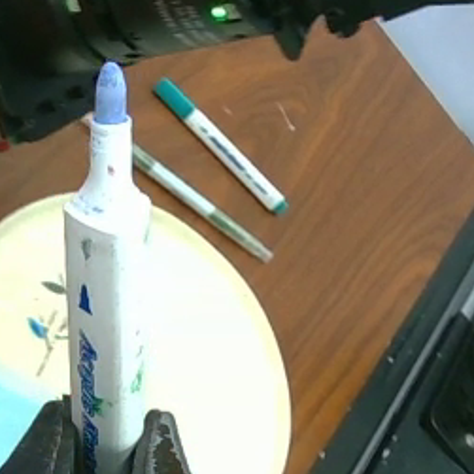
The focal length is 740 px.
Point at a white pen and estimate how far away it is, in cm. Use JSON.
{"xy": [106, 310], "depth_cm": 11.2}
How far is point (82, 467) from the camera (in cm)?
13.1
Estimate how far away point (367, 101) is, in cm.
65.1
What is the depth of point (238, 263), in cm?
48.1
